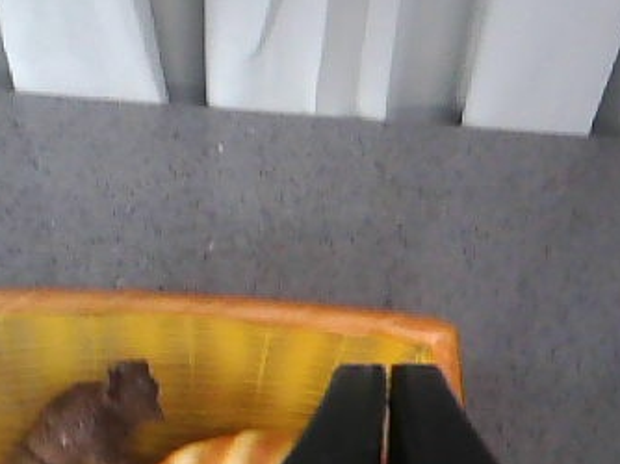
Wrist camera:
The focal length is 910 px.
Prompt: What's the depth to the point at x=258, y=396?
Response: approximately 48.0 cm

Prompt: How far away from the viewer does the point at x=617, y=132 sit?
Response: approximately 66.8 cm

Prompt: Let me know the depth of the point at x=25, y=4.
Response: approximately 59.1 cm

